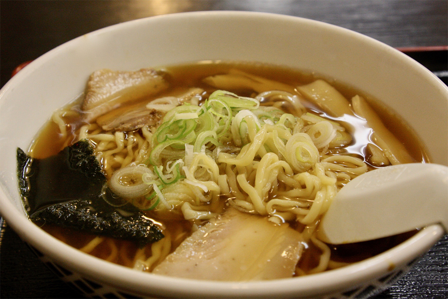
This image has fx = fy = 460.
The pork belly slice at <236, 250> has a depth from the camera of 176 mm.
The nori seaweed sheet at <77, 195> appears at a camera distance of 200 mm.
